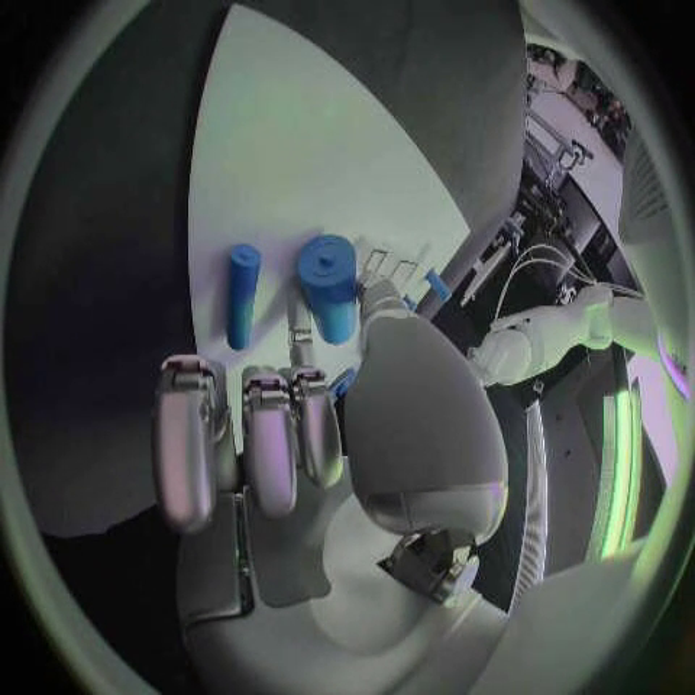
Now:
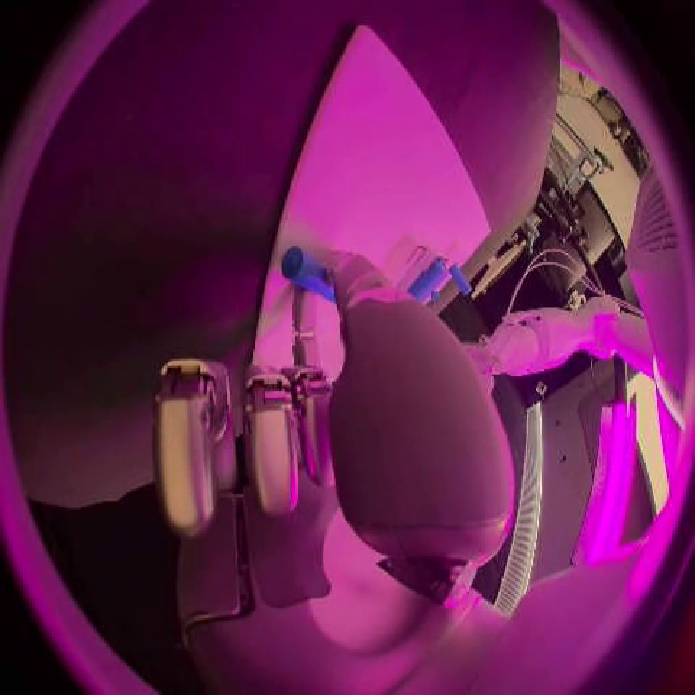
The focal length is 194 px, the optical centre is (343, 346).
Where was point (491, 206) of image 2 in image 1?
[466, 203]
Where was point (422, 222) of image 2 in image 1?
[378, 225]
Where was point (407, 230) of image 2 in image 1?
[360, 237]
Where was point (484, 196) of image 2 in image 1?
[455, 191]
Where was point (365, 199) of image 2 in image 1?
[289, 204]
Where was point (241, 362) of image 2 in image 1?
hidden
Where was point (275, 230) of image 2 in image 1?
[187, 258]
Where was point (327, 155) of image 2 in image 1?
[223, 163]
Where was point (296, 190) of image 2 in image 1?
[194, 210]
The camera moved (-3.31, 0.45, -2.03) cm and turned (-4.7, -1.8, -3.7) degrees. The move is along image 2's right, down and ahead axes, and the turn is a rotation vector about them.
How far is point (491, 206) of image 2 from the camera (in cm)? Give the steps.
In image 1: (466, 203)
Lens distortion: too large to triangulate
Depth by eye ≈ 21.0 cm
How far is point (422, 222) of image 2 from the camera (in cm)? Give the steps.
In image 1: (378, 225)
Lens distortion: too large to triangulate
Depth by eye ≈ 14.9 cm
